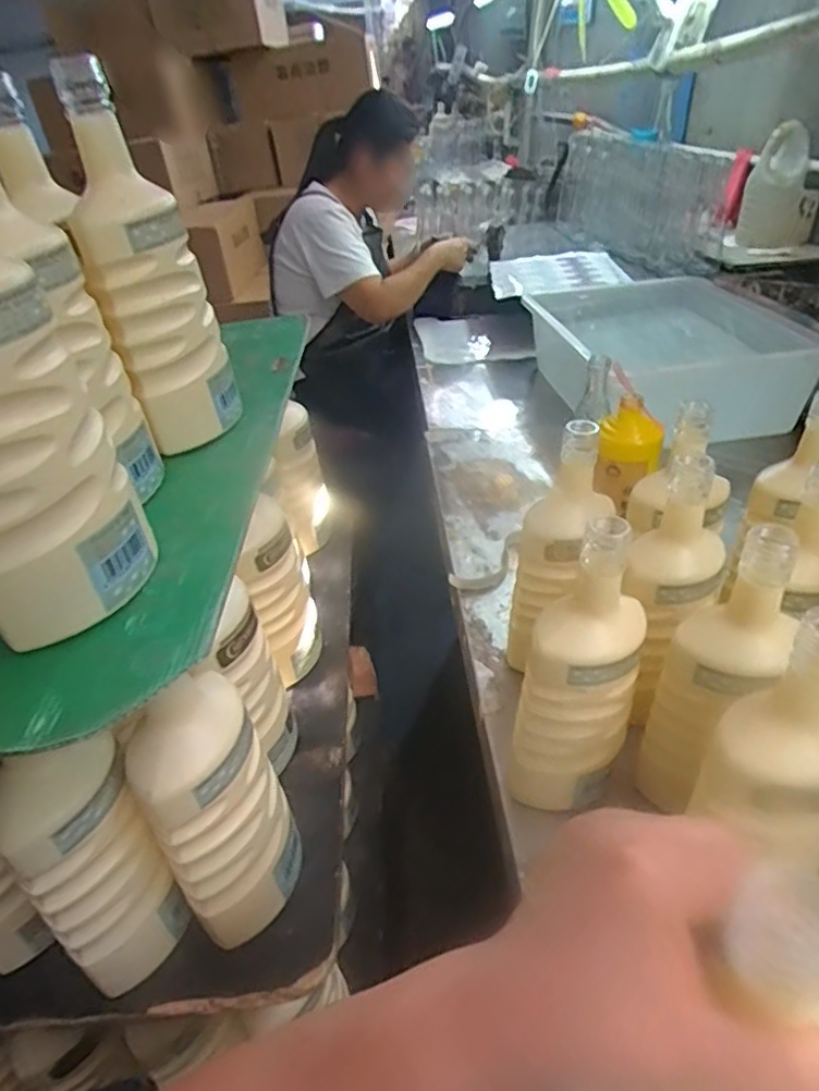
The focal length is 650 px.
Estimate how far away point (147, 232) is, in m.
0.439
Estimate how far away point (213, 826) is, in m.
0.396
